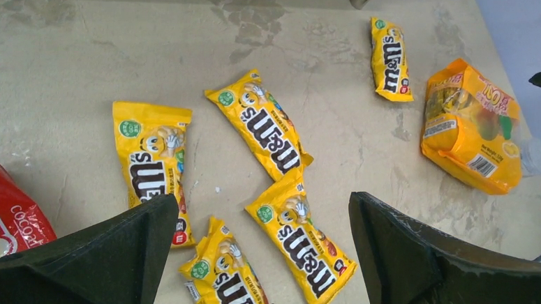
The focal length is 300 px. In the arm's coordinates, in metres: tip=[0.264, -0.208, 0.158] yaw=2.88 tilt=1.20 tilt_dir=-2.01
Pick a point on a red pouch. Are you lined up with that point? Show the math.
Red pouch: pixel (15, 227)
Going straight down, the gripper lands at: (203, 222)
Error right in the picture ≈ -0.122 m
Error up in the picture ≈ -0.012 m
Picture right, in the arm's axes = (cos(yaw), sin(yaw)) = (cos(2.88), sin(2.88)) = (-0.966, 0.259)
Picture up, in the arm's axes = (-sin(yaw), cos(yaw)) = (-0.259, -0.966)
Move = error right × picture right + error up × picture up = -0.122 × (-0.966, 0.259) + (-0.012) × (-0.259, -0.966) = (0.121, -0.020) m
New position = tip + move = (0.264, -0.208) + (0.121, -0.020) = (0.385, -0.228) m
Length of the move = √(0.121² + (-0.020)²) = 0.123 m
Lined up (within 0.02 m)? 0.123 ≥ 0.02, so no
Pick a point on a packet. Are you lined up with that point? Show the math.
Packet: pixel (251, 109)
Going straight down, the gripper lands at: (203, 222)
Error right in the picture ≈ 0.033 m
Error up in the picture ≈ 0.110 m
Picture right, in the arm's axes = (cos(yaw), sin(yaw)) = (cos(2.88), sin(2.88)) = (-0.966, 0.259)
Picture up, in the arm's axes = (-sin(yaw), cos(yaw)) = (-0.259, -0.966)
Move = error right × picture right + error up × picture up = 0.033 × (-0.966, 0.259) + 0.110 × (-0.259, -0.966) = (-0.060, -0.098) m
New position = tip + move = (0.264, -0.208) + (-0.060, -0.098) = (0.204, -0.306) m
Length of the move = √((-0.060)² + (-0.098)²) = 0.115 m
Lined up (within 0.02 m)? 0.115 ≥ 0.02, so no
